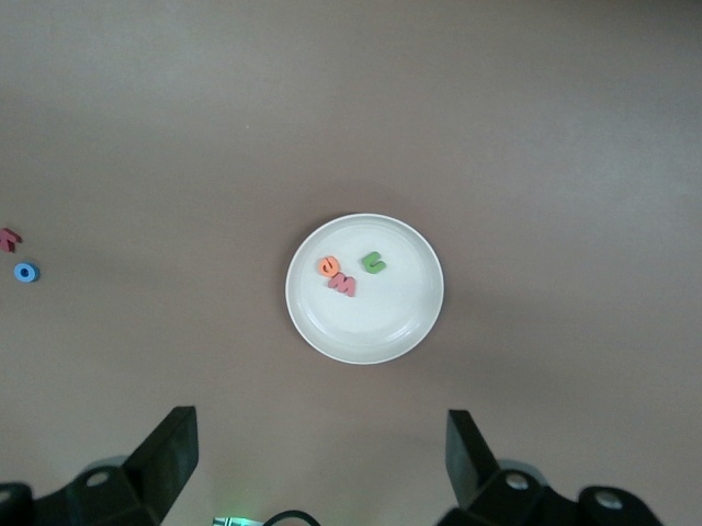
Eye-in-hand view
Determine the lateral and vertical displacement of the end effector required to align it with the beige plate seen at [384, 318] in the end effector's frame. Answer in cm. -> right 6, down 6
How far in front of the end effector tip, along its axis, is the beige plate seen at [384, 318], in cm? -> 39
